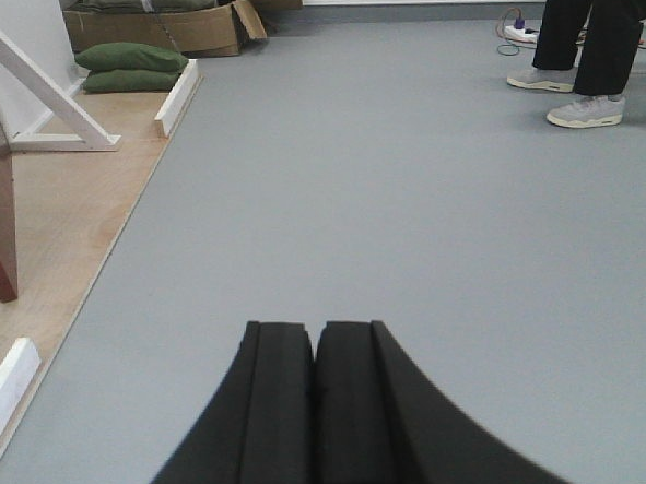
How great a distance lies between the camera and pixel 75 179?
6.093 feet

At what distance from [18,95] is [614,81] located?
2.27 metres

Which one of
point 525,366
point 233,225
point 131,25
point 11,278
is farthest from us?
point 131,25

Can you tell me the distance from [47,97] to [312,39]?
5.315 ft

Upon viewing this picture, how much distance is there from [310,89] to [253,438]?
2.50 meters

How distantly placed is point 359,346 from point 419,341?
1190 millimetres

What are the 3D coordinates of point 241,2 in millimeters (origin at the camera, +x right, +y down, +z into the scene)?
(-432, -1265, 2798)

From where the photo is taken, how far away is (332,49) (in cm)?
291.7

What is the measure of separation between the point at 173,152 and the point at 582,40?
199.1 cm

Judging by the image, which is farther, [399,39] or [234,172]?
[399,39]

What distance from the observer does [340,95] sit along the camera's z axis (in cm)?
243.1

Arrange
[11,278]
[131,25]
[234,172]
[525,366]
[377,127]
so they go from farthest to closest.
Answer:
1. [131,25]
2. [377,127]
3. [234,172]
4. [11,278]
5. [525,366]

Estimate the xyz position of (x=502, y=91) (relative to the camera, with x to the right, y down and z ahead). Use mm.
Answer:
(808, -682, 2431)

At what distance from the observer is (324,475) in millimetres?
101

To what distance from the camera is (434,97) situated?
2.39m

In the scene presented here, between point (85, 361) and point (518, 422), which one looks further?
point (85, 361)

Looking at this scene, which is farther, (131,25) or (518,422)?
(131,25)

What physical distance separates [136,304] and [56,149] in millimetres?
960

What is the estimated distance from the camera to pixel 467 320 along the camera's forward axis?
1336 millimetres

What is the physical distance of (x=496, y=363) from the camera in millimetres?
1234

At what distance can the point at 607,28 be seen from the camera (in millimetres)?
1924

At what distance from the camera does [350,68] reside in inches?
106.08

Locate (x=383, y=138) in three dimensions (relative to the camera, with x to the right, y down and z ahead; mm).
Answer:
(234, -407, 2095)
